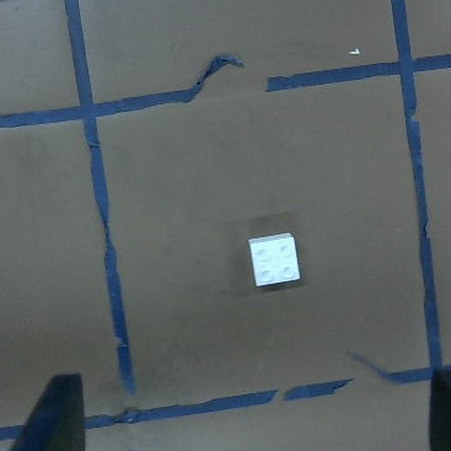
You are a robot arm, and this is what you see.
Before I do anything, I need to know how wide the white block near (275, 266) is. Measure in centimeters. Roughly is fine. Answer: 3
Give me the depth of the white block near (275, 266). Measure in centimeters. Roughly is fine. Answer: 41
